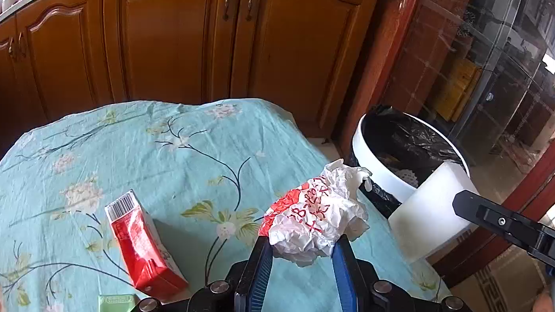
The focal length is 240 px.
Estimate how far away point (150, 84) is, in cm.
67.5
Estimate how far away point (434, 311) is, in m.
0.064
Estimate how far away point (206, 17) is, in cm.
57.3
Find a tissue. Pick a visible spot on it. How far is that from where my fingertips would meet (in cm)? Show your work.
Where the fingertips would meet: at (299, 243), depth: about 13.1 cm
Tissue: at (303, 224), depth: about 10.9 cm
Forward = object depth - fingertip depth = 10.9 - 13.1 = -2.2 cm
Right of the fingertips: about 0.2 cm
Down from the fingertips: about -1.5 cm
Straight-line distance = sqrt(forward^2 + right^2 + down^2) = sqrt((-2.2)^2 + 0.2^2 + (-1.5)^2) = 2.7 cm
